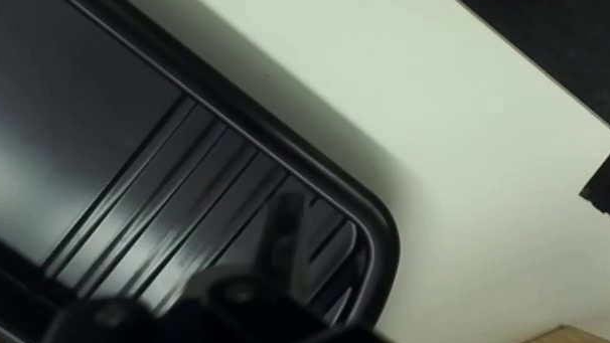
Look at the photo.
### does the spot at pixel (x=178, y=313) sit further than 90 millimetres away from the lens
Yes.

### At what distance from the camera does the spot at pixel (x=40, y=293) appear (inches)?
Roughly 13.9 inches.

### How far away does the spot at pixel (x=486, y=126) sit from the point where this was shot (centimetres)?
Roughly 34.1 centimetres.

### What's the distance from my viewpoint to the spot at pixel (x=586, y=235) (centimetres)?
Roughly 35.6 centimetres.

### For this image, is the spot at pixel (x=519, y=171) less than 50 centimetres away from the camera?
Yes.

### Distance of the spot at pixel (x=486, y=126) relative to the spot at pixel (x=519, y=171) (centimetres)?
Roughly 2.8 centimetres.

